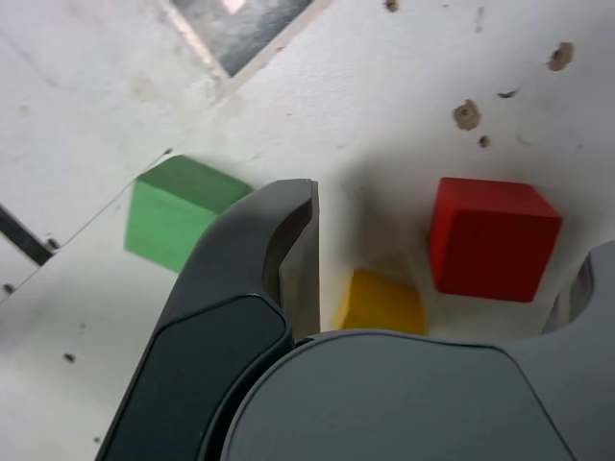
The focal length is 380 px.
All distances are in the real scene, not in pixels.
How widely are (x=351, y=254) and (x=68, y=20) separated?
0.587 ft

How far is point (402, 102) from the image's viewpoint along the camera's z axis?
6.47 inches

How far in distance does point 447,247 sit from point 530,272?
0.035 metres

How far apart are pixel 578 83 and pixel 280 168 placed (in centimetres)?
13.1

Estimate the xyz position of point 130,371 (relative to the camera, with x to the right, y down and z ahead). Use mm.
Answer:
(-134, 107, 285)

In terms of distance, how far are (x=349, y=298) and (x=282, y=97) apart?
0.103 meters

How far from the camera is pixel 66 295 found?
0.857 ft

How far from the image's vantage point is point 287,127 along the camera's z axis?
179 millimetres

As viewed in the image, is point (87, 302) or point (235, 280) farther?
point (87, 302)

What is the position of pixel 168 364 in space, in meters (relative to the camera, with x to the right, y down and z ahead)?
(-0.024, 0.024, 0.067)

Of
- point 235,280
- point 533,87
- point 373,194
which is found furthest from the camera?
point 373,194

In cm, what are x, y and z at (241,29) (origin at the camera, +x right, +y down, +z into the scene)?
(-2.8, -8.9, 16.3)

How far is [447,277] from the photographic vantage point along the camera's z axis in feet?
0.529

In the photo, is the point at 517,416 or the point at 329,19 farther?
the point at 329,19

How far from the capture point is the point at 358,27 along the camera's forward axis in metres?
0.154

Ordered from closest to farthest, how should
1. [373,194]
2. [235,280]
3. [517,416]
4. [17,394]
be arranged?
[517,416] → [235,280] → [373,194] → [17,394]

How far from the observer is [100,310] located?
0.857 feet

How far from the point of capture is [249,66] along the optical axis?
0.557 feet

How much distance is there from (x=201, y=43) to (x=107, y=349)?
0.229 meters

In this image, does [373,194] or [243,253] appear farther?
[373,194]

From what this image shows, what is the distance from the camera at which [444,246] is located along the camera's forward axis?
0.520 feet

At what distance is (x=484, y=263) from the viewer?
155 millimetres

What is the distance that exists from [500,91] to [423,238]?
0.075 metres
